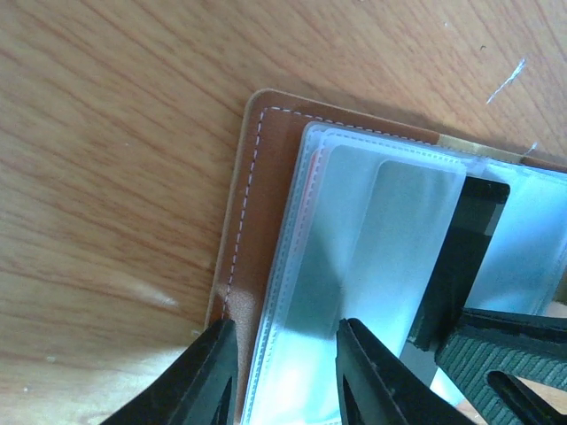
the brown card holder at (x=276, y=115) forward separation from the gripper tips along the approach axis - 1.2 cm
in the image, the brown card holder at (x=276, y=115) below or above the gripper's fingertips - above
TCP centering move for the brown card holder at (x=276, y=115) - left by 0.2 cm, then up by 5.8 cm
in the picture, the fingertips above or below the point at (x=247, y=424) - above
